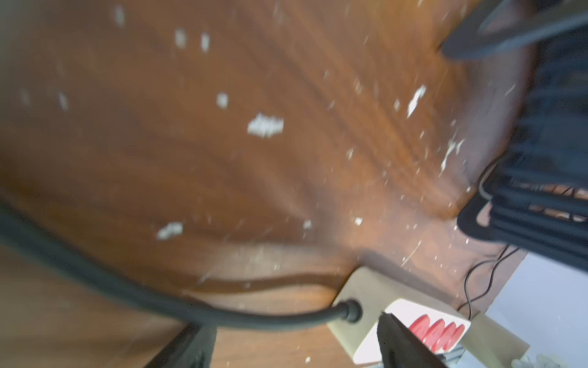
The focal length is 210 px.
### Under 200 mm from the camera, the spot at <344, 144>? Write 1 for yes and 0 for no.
1

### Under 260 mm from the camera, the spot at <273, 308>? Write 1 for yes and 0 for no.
1

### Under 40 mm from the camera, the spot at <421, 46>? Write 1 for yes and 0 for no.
0

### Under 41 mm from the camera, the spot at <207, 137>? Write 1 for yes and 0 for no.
0

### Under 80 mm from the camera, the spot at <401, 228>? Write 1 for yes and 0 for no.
0

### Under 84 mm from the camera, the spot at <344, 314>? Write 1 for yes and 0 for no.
0

